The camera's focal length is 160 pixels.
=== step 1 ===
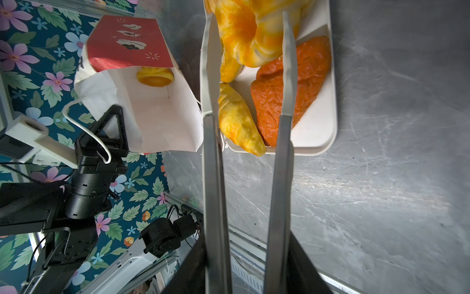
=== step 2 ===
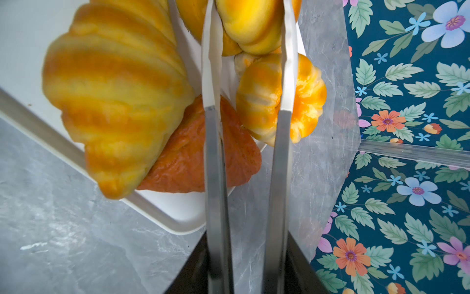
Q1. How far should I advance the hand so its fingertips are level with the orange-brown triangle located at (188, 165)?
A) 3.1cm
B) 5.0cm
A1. B) 5.0cm

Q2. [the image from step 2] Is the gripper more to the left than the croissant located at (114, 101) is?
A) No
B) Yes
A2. A) No

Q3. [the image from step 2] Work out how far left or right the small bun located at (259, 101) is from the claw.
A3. right 1.4cm

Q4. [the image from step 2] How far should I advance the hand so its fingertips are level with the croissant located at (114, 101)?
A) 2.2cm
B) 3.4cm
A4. A) 2.2cm

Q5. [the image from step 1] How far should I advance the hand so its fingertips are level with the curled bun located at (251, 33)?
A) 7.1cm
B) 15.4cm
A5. B) 15.4cm

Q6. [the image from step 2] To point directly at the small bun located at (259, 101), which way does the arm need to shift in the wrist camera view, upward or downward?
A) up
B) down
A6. A) up

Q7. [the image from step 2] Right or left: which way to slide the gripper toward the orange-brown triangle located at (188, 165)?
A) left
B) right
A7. A) left

